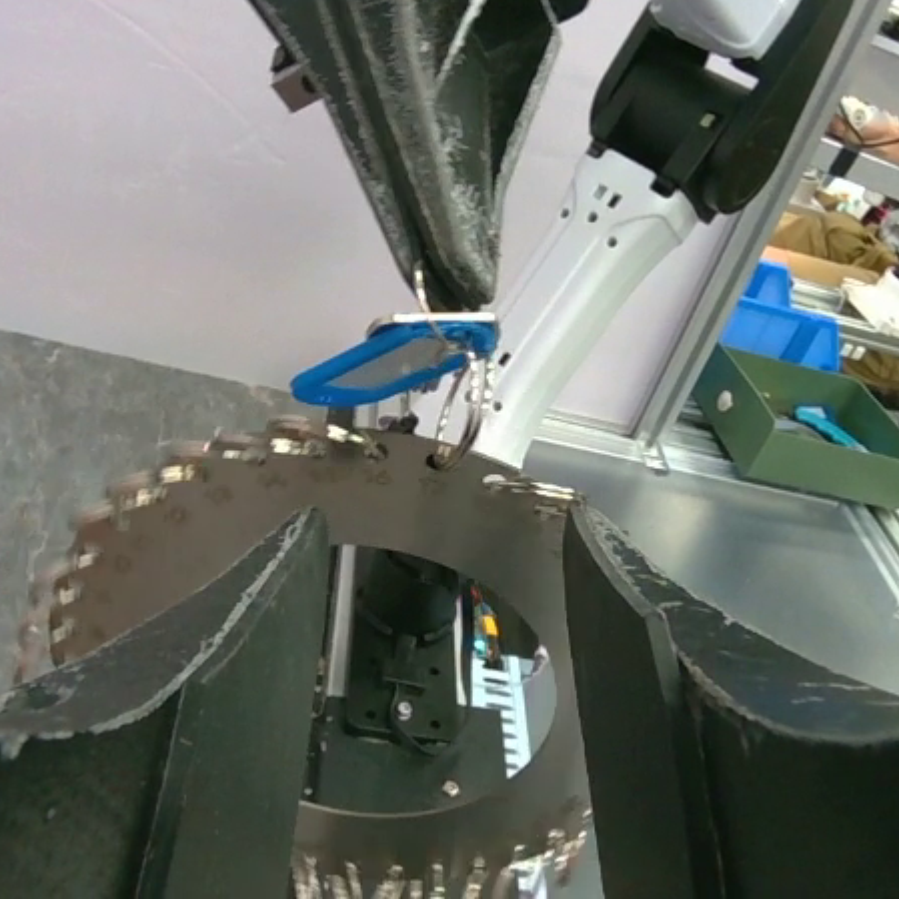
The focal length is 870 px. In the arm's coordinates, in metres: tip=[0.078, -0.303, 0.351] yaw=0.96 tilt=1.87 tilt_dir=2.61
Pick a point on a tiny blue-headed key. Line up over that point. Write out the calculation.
Tiny blue-headed key: pixel (415, 347)
Going straight down, the gripper lands: below the image
Offset right in the image ≈ -0.012 m
Offset up in the image ≈ 0.020 m
Image right, in the arm's axes = (cos(yaw), sin(yaw)) = (cos(0.96), sin(0.96)) = (0.574, 0.819)
Image up, in the arm's axes = (-sin(yaw), cos(yaw)) = (-0.819, 0.574)
Move = offset right × image right + offset up × image up = -0.012 × (0.574, 0.819) + 0.020 × (-0.819, 0.574) = (-0.023, 0.002) m
Goal = tip + move = (0.078, -0.303) + (-0.023, 0.002) = (0.055, -0.301) m
Length of the move = √((-0.023)² + 0.002²) = 0.023 m
Lined up before the move (within 0.02 m)? 0.023 ≥ 0.02, so no
